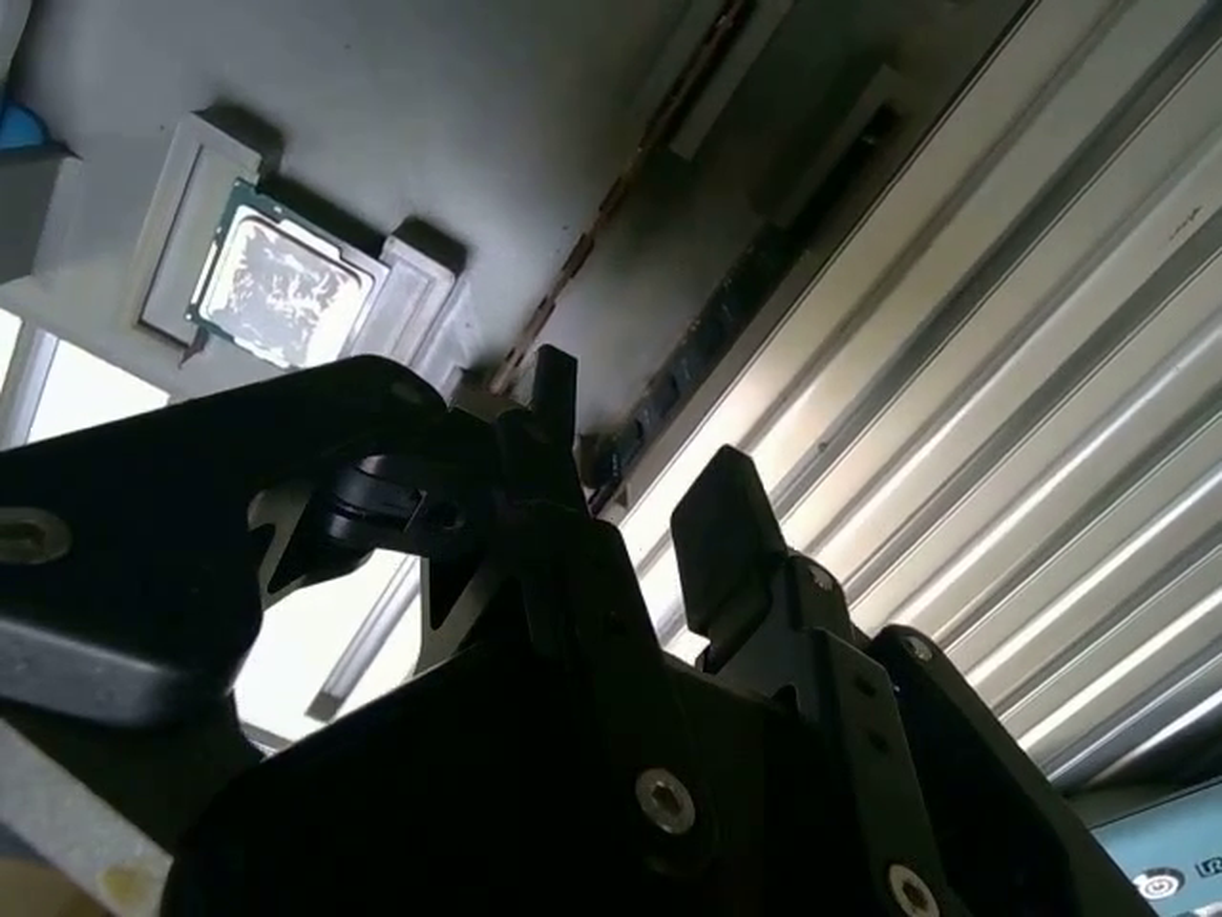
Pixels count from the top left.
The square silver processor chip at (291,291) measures 3.5 centimetres across.
